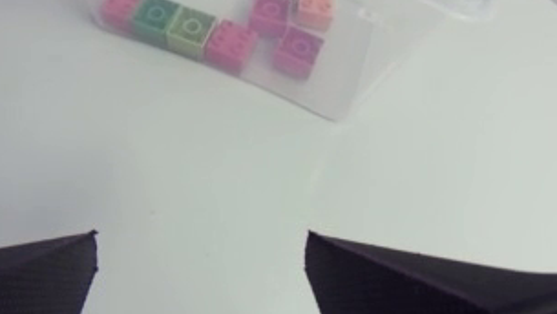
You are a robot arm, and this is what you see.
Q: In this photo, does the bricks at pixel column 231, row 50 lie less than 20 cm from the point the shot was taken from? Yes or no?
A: no
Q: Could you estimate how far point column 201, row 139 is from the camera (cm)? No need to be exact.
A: Looks like 30 cm.
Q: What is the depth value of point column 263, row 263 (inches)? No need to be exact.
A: Its depth is about 11 in.
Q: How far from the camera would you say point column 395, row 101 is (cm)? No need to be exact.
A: Approximately 34 cm.
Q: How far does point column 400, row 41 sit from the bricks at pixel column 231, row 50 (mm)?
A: Roughly 132 mm.
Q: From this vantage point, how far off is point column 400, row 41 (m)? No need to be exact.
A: Roughly 0.21 m.
